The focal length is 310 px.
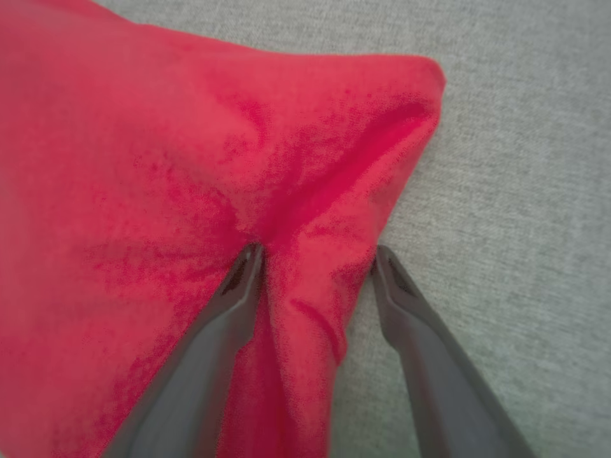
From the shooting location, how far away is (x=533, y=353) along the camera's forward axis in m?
0.090

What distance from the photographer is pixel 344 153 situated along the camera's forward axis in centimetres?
10.8

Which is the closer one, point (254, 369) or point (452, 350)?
point (452, 350)

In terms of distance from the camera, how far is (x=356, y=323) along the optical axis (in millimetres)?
99

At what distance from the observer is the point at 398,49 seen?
11.8 cm

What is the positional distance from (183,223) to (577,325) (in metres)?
0.130

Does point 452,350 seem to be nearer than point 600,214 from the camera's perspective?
Yes

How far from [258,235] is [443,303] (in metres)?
0.064

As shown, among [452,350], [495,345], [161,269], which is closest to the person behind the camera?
[452,350]

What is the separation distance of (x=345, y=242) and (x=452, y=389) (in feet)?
0.167

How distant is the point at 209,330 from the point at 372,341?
0.050 metres

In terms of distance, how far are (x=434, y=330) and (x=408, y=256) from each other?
3.2 centimetres

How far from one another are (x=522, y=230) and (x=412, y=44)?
78 mm

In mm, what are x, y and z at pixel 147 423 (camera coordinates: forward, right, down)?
(55, -28, 34)

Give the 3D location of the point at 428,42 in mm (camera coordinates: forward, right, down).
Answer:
(117, 47, -71)

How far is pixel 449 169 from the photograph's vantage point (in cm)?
10.4

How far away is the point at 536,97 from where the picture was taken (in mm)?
107

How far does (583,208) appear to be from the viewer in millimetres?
96

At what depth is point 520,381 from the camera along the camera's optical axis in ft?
0.291

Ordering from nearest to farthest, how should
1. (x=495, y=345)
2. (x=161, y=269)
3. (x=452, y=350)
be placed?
1. (x=452, y=350)
2. (x=495, y=345)
3. (x=161, y=269)

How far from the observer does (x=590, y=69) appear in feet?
0.352

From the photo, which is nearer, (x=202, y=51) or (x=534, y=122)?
(x=534, y=122)

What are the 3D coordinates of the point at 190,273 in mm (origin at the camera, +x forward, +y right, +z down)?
(112, -41, 16)
